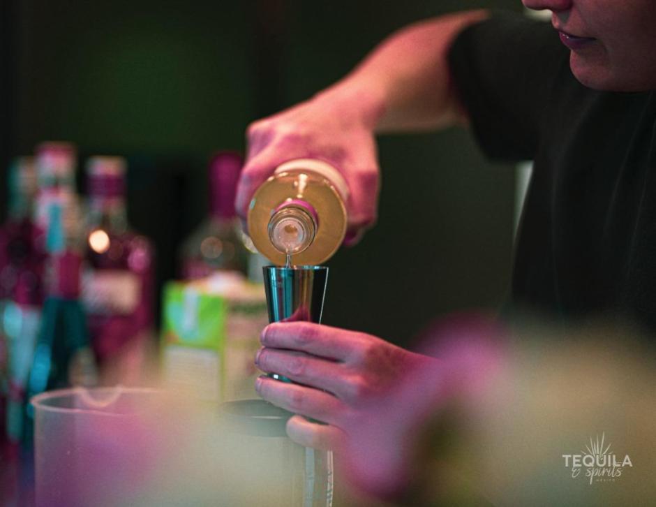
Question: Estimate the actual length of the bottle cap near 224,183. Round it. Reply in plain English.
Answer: around 8 cm

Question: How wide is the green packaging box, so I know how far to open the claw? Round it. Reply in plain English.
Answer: Around 10 cm across.

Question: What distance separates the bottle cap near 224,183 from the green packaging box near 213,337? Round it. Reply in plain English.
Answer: I get 32 cm.

